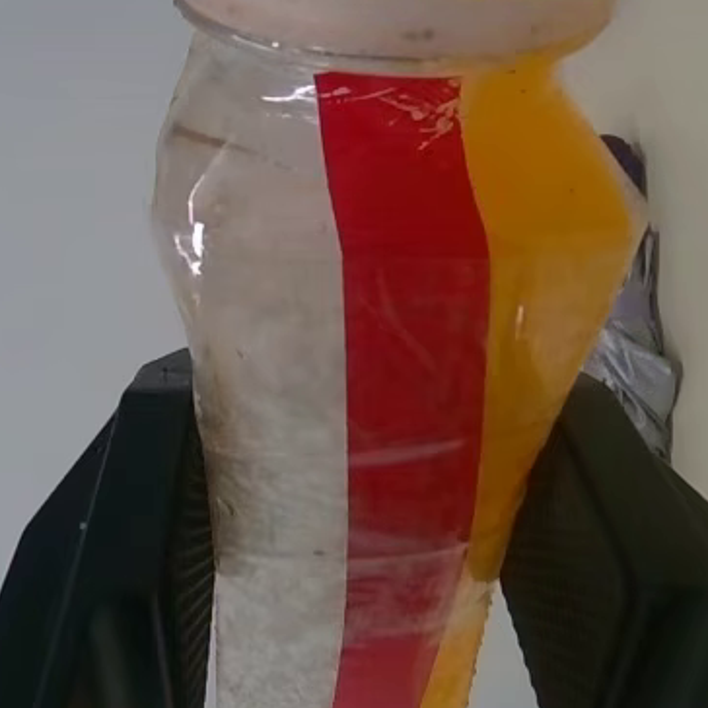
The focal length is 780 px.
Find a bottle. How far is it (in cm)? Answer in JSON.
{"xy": [395, 224], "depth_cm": 5.9}
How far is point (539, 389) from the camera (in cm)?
6.7
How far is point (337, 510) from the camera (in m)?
0.071
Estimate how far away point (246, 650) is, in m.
0.090
